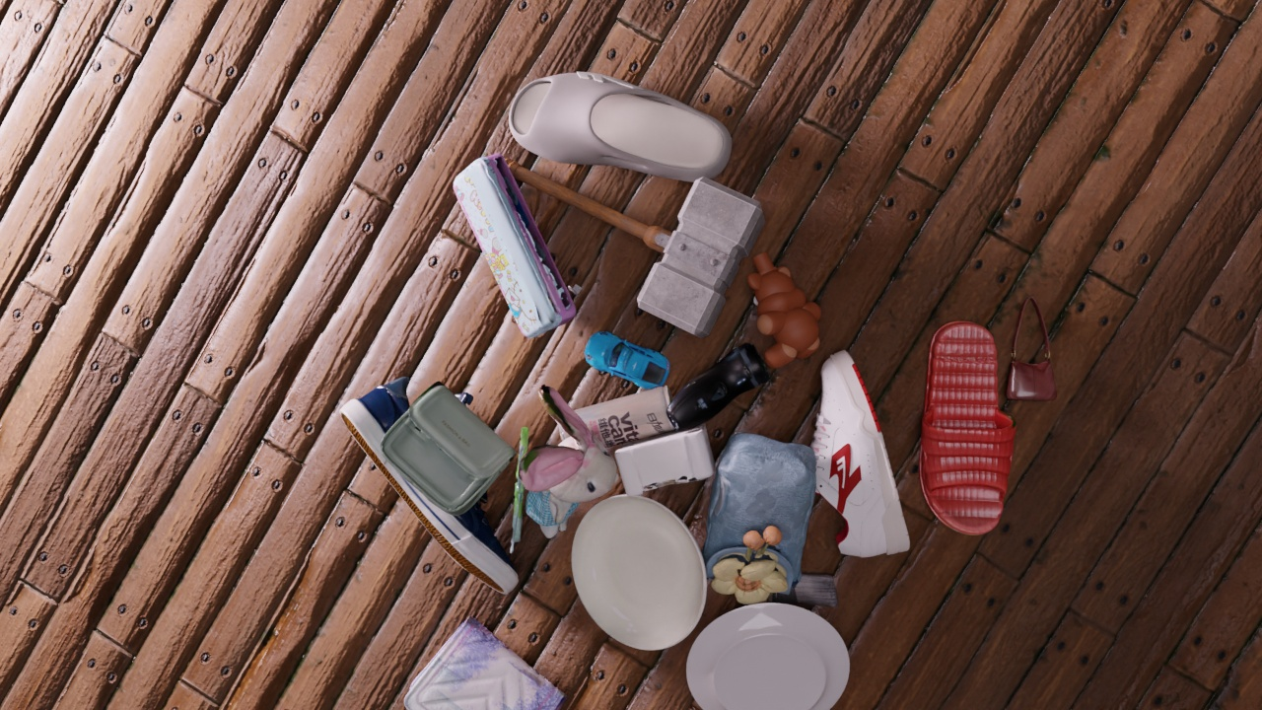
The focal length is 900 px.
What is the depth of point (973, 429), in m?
1.004
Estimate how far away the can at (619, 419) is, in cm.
106.8
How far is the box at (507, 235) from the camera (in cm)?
105.8
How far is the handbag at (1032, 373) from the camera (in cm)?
104.3
